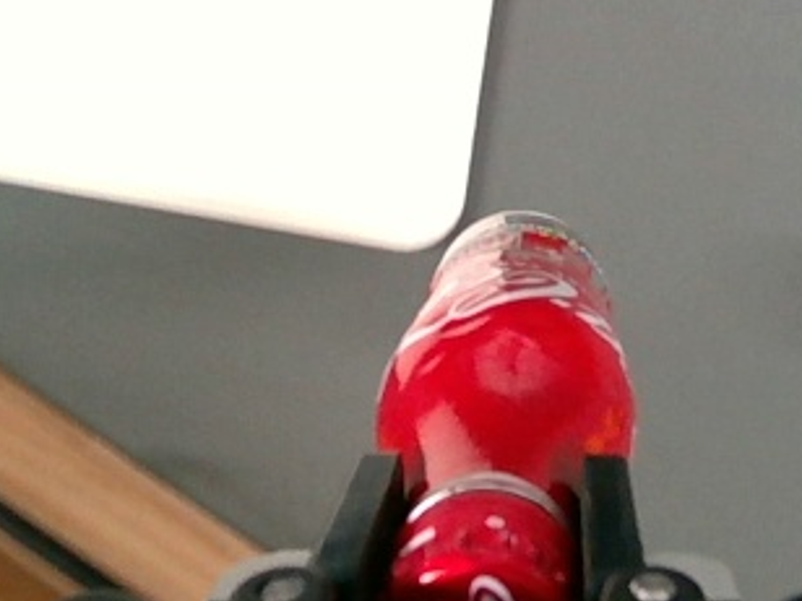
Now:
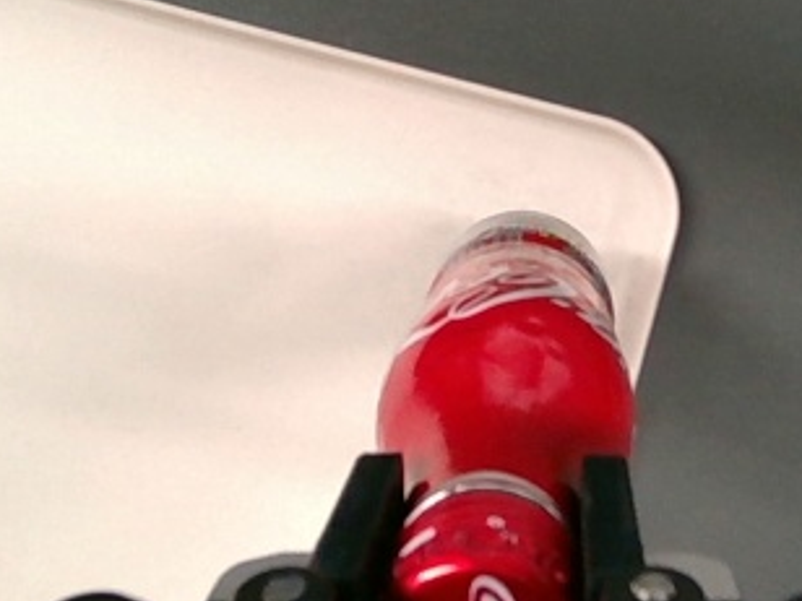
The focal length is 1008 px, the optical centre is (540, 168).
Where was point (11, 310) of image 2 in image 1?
out of view
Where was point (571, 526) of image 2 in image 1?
on the gripper
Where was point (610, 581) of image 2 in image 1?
on the gripper
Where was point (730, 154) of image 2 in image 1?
out of view
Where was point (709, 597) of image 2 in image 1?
on the gripper
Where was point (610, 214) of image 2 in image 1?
out of view
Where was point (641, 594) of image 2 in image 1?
on the gripper
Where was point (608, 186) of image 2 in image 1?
out of view
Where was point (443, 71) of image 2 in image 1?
out of view
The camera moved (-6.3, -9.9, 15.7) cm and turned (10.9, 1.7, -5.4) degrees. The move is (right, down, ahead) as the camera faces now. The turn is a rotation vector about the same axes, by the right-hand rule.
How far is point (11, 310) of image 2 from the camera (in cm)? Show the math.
Same point in image 1: out of view, so can't triangulate
Depth ≈ 37.1 cm
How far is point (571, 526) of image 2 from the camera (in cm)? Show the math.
Same point in image 1: it moves with the camera, so can't triangulate
Depth ≈ 13.5 cm
